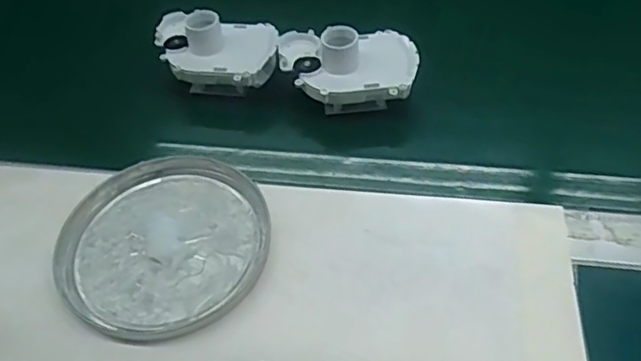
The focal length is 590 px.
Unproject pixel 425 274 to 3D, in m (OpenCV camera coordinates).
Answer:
(0.062, 0.055, 0.349)

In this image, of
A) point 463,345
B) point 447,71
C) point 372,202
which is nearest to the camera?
point 463,345

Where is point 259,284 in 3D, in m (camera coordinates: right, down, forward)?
(-0.036, 0.062, 0.353)

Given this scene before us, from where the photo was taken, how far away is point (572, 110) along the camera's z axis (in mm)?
971

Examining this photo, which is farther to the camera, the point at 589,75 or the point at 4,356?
the point at 589,75

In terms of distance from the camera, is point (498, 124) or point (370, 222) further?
point (498, 124)

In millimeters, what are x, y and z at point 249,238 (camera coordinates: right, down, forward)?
(-45, 36, 375)

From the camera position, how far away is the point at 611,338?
0.317m

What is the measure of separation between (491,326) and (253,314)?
0.437 ft

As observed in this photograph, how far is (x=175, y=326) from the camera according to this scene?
338mm

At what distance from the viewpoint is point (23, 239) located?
0.382 meters

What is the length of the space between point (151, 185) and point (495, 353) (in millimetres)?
246

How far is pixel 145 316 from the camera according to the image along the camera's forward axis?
34.4 cm

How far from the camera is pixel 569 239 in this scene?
1.179 ft

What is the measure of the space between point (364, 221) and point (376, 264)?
0.032m

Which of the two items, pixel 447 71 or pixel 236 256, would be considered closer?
pixel 236 256

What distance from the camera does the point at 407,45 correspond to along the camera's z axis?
1.451 feet

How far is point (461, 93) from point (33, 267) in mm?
754

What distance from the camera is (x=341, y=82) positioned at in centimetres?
43.4

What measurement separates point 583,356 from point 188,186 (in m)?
0.262

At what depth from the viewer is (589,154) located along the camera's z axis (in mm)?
983

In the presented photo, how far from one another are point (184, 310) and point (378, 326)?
0.113m

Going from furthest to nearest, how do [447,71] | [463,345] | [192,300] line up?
[447,71] > [192,300] > [463,345]
